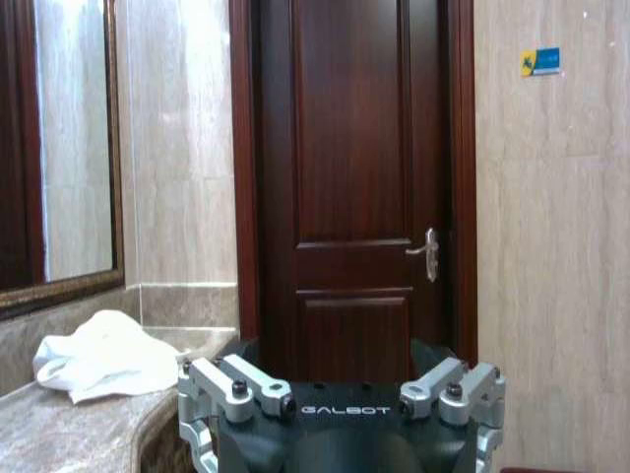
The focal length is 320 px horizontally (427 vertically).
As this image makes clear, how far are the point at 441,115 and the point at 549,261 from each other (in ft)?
1.732

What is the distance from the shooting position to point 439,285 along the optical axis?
1.211 metres

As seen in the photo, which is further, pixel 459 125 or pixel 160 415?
pixel 459 125

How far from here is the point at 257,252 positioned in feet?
3.832

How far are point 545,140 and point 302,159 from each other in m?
0.844

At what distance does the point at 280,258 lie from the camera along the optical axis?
126.3cm

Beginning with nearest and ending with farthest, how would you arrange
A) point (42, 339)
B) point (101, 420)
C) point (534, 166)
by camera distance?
point (101, 420) < point (42, 339) < point (534, 166)

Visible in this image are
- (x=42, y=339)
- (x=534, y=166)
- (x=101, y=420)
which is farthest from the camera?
(x=534, y=166)

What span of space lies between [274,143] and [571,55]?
104.7cm

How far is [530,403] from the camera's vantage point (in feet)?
3.634

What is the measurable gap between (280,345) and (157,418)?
624 mm

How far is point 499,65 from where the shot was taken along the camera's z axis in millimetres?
1084

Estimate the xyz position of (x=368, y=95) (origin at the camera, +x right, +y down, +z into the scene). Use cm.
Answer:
(18.7, -41.0, 122.2)

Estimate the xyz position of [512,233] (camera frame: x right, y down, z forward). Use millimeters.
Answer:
(657, -15, 1089)

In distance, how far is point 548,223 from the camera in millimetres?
1078

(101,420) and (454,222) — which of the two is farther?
(454,222)

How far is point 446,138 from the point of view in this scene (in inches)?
45.53

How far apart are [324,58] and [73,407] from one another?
3.630 feet

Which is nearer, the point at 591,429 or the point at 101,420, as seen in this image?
the point at 101,420

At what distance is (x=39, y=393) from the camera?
740mm

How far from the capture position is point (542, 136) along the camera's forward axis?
107.3cm

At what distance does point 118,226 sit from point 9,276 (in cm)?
56.7

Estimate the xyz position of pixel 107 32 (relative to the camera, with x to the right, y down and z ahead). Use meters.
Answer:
(-0.709, -0.518, 1.070)
